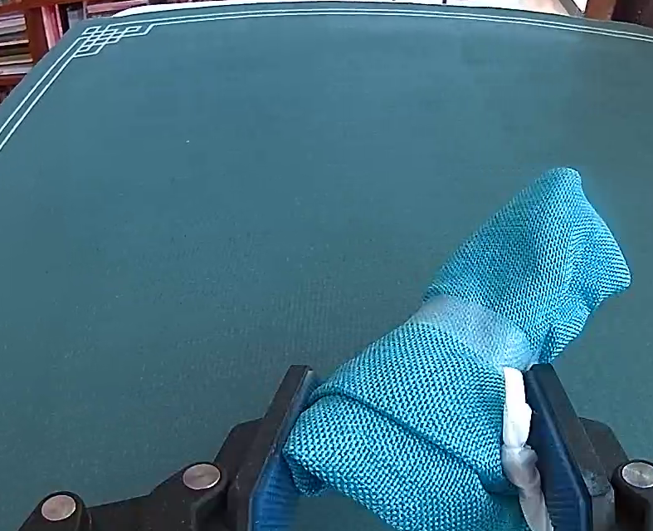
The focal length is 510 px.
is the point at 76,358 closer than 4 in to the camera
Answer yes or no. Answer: No
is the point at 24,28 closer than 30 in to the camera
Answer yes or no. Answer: No
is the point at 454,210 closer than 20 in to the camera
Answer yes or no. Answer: Yes
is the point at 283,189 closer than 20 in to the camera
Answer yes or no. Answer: Yes
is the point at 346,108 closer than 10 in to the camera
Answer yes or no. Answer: No
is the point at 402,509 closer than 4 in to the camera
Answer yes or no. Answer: Yes
